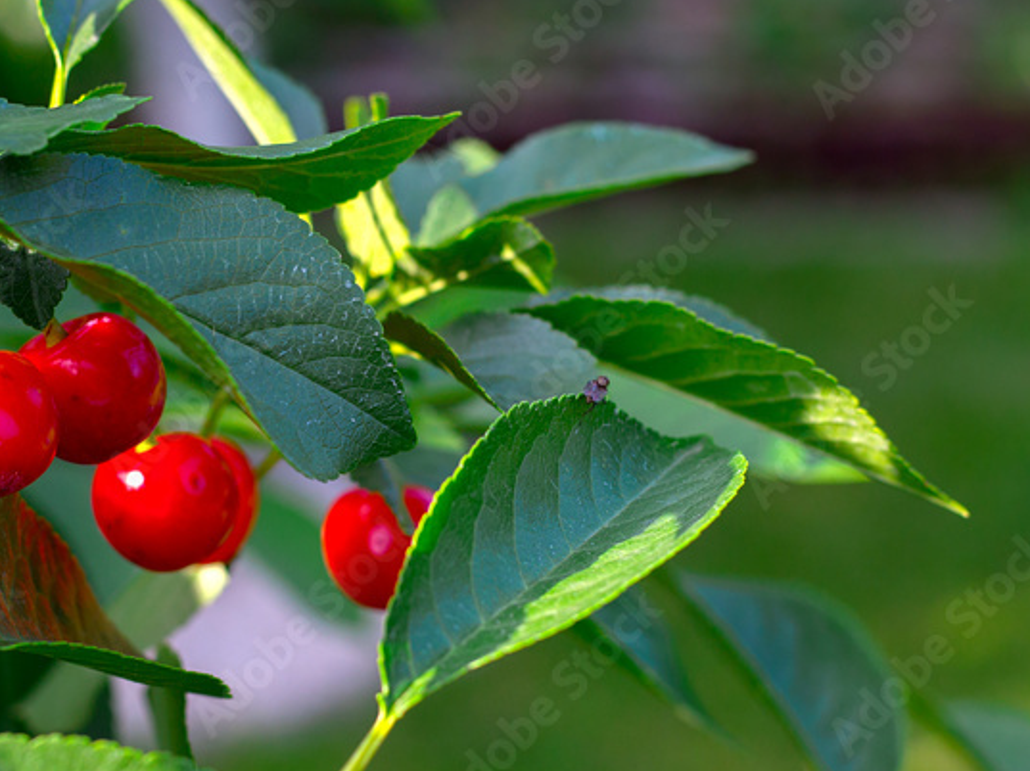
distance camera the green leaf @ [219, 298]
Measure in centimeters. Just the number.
33.7

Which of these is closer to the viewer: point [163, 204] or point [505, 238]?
point [163, 204]

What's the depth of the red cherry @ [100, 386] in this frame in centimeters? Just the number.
36.4

